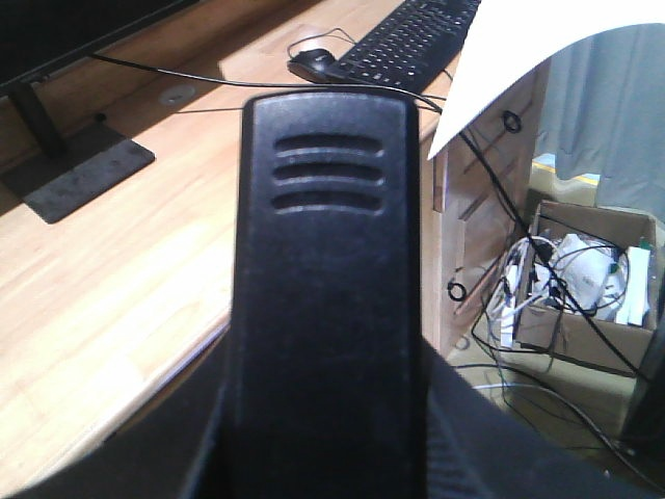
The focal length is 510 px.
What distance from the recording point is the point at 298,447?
0.082m

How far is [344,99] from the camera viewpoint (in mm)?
101

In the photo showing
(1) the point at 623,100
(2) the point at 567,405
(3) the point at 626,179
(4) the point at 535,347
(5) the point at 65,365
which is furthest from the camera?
(3) the point at 626,179

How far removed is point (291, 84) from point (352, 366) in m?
0.819

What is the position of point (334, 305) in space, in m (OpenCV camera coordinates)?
(0.003, 0.014, 0.090)

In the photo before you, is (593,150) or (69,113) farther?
(593,150)

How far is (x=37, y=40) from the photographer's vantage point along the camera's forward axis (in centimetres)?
61.9

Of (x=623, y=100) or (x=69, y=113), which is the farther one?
(x=623, y=100)

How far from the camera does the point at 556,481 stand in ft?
0.207

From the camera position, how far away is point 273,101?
0.101m

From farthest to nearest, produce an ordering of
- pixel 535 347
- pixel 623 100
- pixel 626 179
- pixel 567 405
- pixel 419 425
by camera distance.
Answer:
pixel 626 179 > pixel 623 100 > pixel 535 347 > pixel 567 405 > pixel 419 425

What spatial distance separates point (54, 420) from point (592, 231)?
1312mm

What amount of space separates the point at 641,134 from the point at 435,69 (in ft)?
2.936

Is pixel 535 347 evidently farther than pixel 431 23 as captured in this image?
Yes

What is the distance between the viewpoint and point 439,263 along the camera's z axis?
3.283ft

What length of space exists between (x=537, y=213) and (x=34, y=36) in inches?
47.62

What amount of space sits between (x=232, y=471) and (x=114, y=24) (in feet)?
2.349

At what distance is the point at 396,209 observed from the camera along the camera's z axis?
9.4 centimetres

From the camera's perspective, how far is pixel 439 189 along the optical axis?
875 mm

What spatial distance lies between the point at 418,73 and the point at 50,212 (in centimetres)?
55.7

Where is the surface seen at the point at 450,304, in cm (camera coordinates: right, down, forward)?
(29.0, 17.4, 112.7)

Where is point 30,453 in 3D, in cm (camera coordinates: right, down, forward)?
(-24.2, 19.3, 43.4)

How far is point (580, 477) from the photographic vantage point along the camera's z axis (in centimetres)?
6.5
